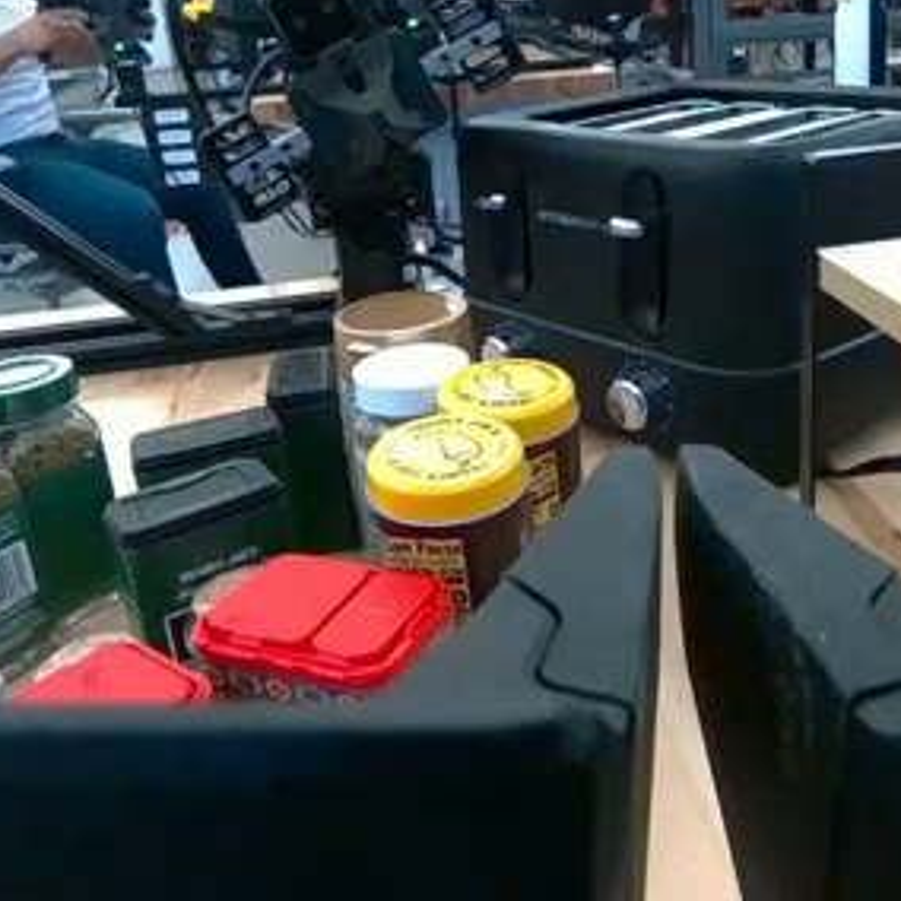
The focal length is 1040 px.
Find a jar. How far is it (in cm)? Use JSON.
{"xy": [448, 471], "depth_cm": 31.0}
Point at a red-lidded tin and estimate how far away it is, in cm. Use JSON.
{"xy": [322, 629], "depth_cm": 28.0}
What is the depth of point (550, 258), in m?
0.551
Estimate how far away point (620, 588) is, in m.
0.073
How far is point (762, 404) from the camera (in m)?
0.483
